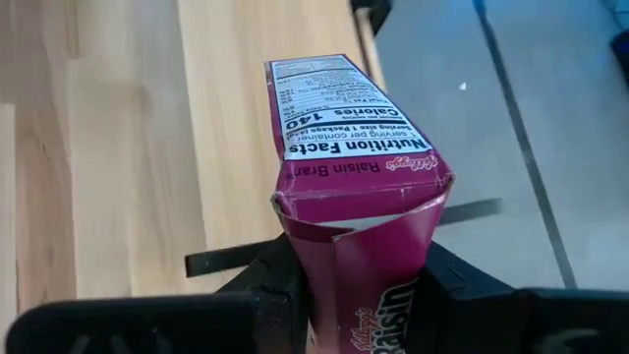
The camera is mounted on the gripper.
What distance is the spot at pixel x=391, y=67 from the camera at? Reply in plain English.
It's roughly 5.0 feet from the lens.

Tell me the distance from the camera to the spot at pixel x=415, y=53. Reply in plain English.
I'd say 5.2 feet.

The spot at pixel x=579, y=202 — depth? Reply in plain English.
The depth is 5.4 feet.

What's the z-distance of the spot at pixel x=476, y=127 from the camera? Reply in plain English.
Estimated at 5.2 feet.

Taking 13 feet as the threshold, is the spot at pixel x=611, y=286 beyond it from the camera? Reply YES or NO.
NO.

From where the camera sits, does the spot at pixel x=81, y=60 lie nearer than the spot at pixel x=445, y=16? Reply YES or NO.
YES.

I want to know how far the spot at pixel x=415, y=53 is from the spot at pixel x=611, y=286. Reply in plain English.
Looks like 5.0 feet.

